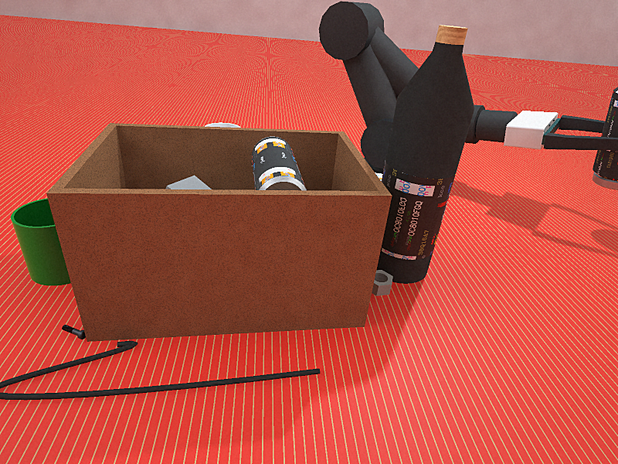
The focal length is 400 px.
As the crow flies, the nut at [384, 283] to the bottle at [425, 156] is 16.7 centimetres.
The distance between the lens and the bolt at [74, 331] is 41.8 centimetres.
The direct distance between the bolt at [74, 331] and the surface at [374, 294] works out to 34.6 centimetres.
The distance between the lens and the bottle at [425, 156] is 45.7 centimetres.
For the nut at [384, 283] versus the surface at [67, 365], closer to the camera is the surface at [67, 365].
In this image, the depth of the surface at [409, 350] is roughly 44.4 centimetres.
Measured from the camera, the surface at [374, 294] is 52.2 centimetres away.
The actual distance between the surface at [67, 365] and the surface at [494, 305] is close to 49.5 centimetres.
